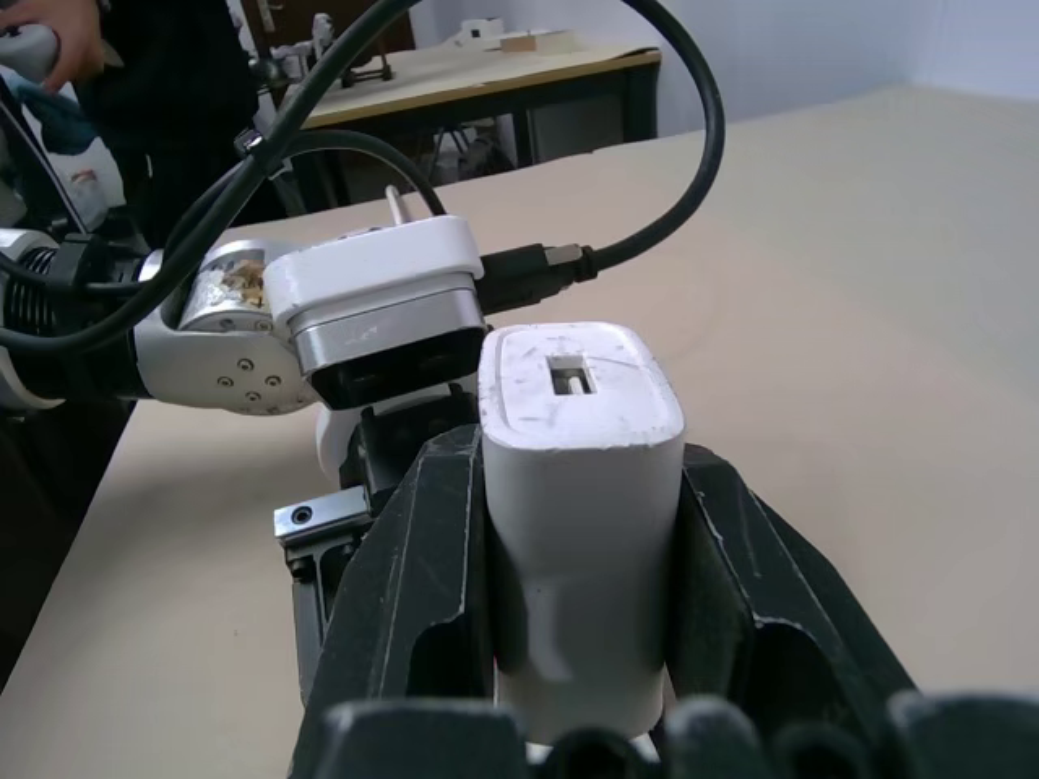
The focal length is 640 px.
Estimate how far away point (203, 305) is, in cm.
23.7
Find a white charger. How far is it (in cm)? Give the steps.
Pixel: (582, 422)
Opposite edges: (497, 536), (672, 526)
Apparent size = √((672 − 497)² + (536 − 526)²) = 175 px
Real size ≈ 1.9 cm
Depth = focal length × real size / apparent size = 640 × 1.9 / 175 = 6.9 cm
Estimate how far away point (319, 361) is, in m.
0.138
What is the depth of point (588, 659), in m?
0.076
